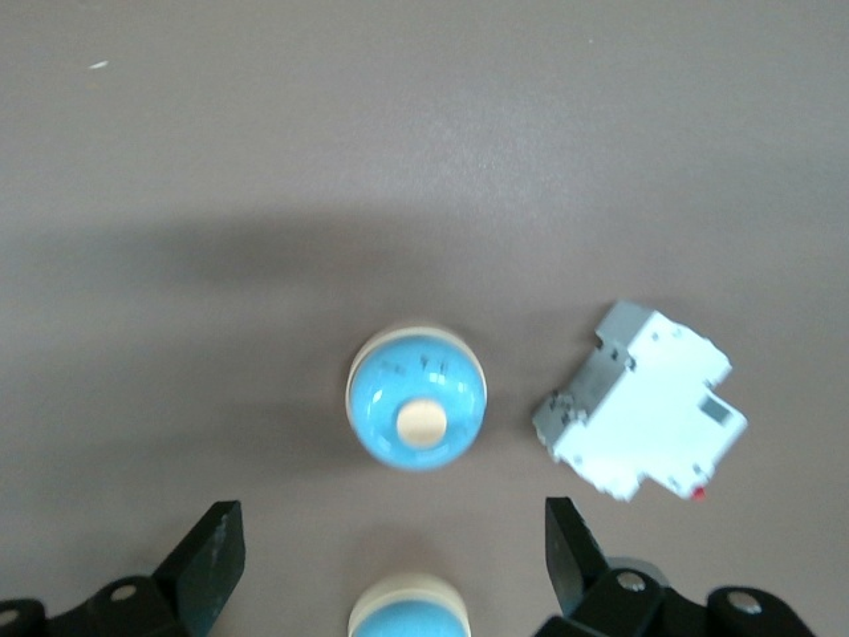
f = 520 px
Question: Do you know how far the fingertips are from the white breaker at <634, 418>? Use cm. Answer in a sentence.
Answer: Right now, the white breaker at <634, 418> is 11.2 cm from the gripper tips.

